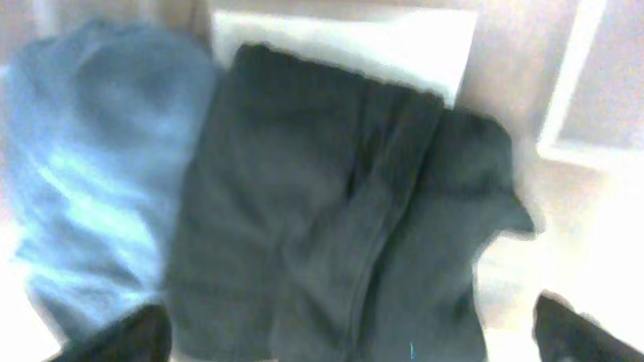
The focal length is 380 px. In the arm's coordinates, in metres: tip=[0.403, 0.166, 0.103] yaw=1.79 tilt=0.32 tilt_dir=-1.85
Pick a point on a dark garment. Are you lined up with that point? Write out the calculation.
Dark garment: at (351, 200)
Spot straight below the gripper: (381, 224)
Gap right in the picture ≈ -0.012 m
Gap up in the picture ≈ 0.009 m
Picture right, in the arm's axes = (cos(yaw), sin(yaw)) = (cos(1.79), sin(1.79)) = (-0.217, 0.976)
Picture up, in the arm's axes = (-sin(yaw), cos(yaw)) = (-0.976, -0.217)
Move = gap right * picture right + gap up * picture up = -0.012 * (-0.217, 0.976) + 0.009 * (-0.976, -0.217) = (-0.006, -0.014) m
Goal = tip + move = (0.403, 0.166) + (-0.006, -0.014) = (0.397, 0.152) m
Length of the move = sqrt((-0.006)^2 + (-0.014)^2) = 0.015 m
Lined up (within 0.02 m)? 0.015 < 0.02, so yes
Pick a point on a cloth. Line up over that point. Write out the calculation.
Cloth: at (110, 90)
Spot straight below the gripper: (381, 224)
Gap right in the picture ≈ -0.120 m
Gap up in the picture ≈ 0.053 m
Picture right, in the arm's axes = (cos(yaw), sin(yaw)) = (cos(1.79), sin(1.79)) = (-0.217, 0.976)
Picture up, in the arm's axes = (-sin(yaw), cos(yaw)) = (-0.976, -0.217)
Move = gap right * picture right + gap up * picture up = -0.120 * (-0.217, 0.976) + 0.053 * (-0.976, -0.217) = (-0.026, -0.129) m
Goal = tip + move = (0.403, 0.166) + (-0.026, -0.129) = (0.377, 0.037) m
Length of the move = sqrt((-0.026)^2 + (-0.129)^2) = 0.132 m
Lined up already (within 0.02 m)? 0.132 >= 0.02, so no
